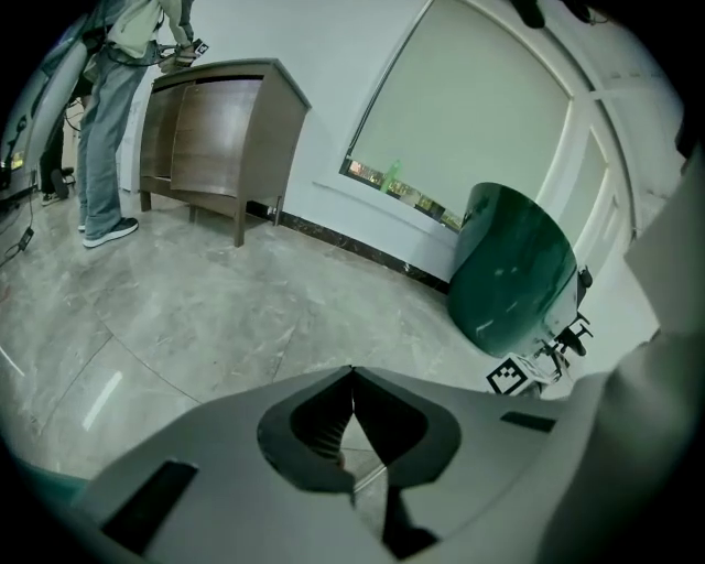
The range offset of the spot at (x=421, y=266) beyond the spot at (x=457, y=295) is 11.3 inches.
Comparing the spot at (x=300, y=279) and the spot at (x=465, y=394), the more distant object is the spot at (x=300, y=279).
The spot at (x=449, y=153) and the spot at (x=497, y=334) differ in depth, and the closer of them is the spot at (x=497, y=334).
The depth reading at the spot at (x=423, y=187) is 41.3 inches.
